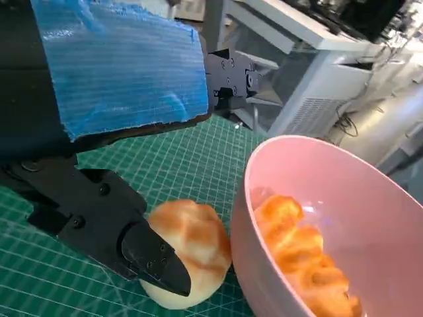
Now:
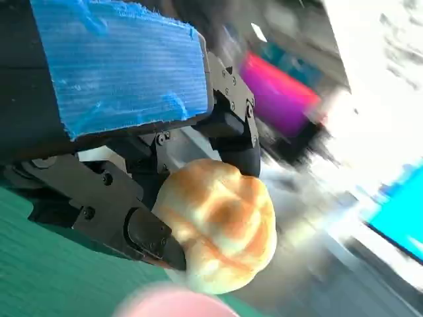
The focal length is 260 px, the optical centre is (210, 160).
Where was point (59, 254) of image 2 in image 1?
[172, 142]
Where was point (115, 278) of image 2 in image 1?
[233, 163]
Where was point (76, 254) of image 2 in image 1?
[188, 142]
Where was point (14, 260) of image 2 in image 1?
[133, 147]
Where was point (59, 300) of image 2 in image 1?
[186, 182]
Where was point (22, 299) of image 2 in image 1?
[153, 181]
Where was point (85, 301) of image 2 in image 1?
[211, 184]
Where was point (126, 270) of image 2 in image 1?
[241, 156]
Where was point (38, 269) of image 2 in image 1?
[157, 155]
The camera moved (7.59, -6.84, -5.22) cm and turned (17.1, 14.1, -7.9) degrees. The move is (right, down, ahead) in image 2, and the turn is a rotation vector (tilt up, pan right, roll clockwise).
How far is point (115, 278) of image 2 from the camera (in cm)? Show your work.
In image 1: (233, 163)
Lens distortion: small
Without the rotation = (233, 163) rotated by (-17.1, -14.1, 7.9) degrees = (162, 243)
Shift in x = 162 - 115 = 47 px
Pixels from centre = 162 - 210 = -48 px
Depth = (focal length * move right - pixels from centre * move ahead) / shift = (260 * 7.59 - (-48) * (-5.22)) / 47 = (1973.4 - 250.56) / 47 = 1722.84 / 47 = 36.7 cm
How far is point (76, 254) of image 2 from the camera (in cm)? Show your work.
In image 1: (188, 142)
Lens distortion: small
Without the rotation = (188, 142) rotated by (-17.1, -14.1, 7.9) degrees = (117, 214)
Shift in x = 117 - 76 = 41 px
Pixels from centre = 117 - 210 = -93 px
Depth = (focal length * move right - pixels from centre * move ahead) / shift = (260 * 7.59 - (-93) * (-5.22)) / 41 = (1973.4 - 485.46) / 41 = 1487.94 / 41 = 36.3 cm
